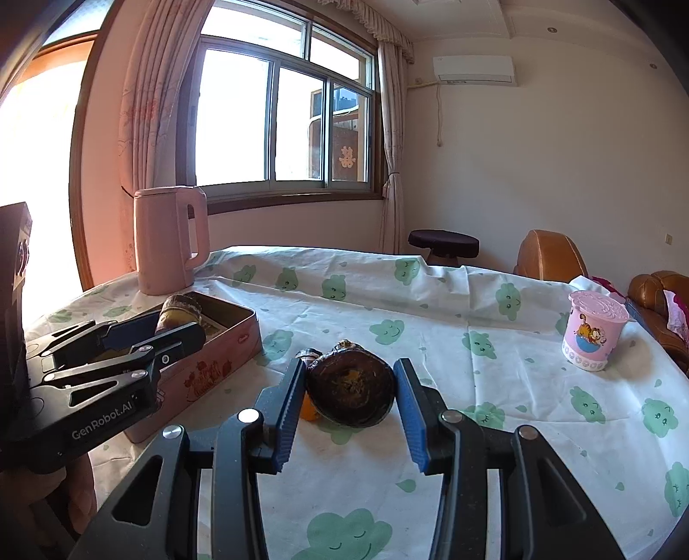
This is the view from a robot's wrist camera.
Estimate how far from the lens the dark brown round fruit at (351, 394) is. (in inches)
4.2

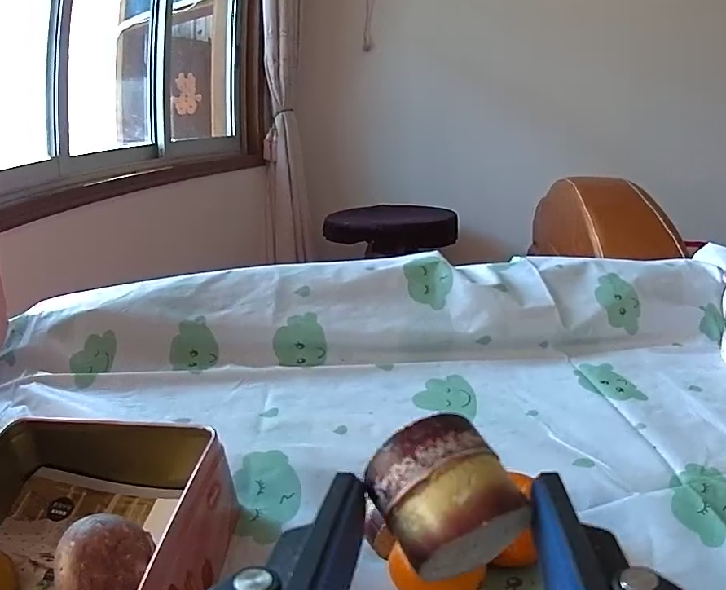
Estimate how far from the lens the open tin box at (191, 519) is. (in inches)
7.2

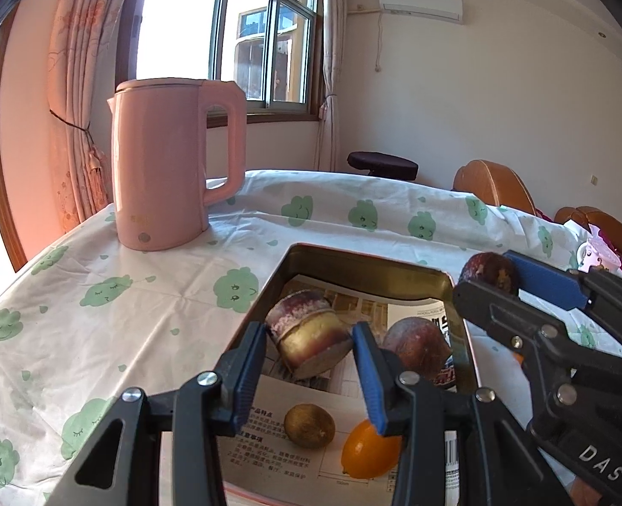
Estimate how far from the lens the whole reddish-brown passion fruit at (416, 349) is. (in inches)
5.6

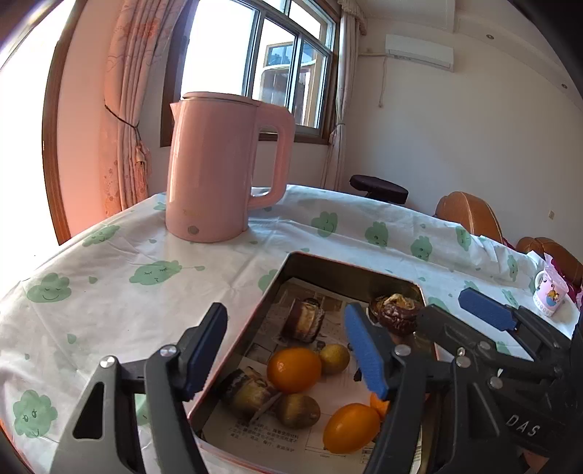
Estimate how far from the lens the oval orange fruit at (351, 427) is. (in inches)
3.9

